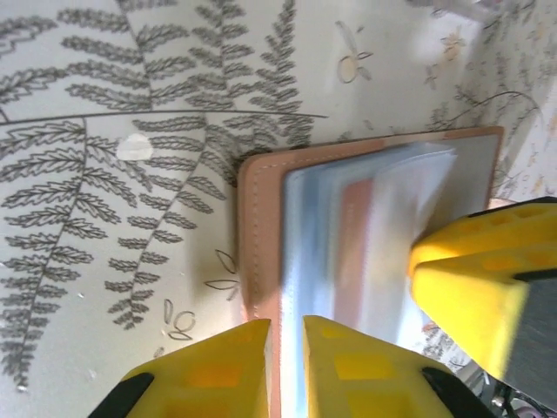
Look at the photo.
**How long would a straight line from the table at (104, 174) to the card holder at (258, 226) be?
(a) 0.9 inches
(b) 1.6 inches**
(b)

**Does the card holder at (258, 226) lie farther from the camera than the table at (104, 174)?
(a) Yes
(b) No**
(a)

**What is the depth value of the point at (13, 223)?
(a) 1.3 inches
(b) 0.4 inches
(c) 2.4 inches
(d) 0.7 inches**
(c)

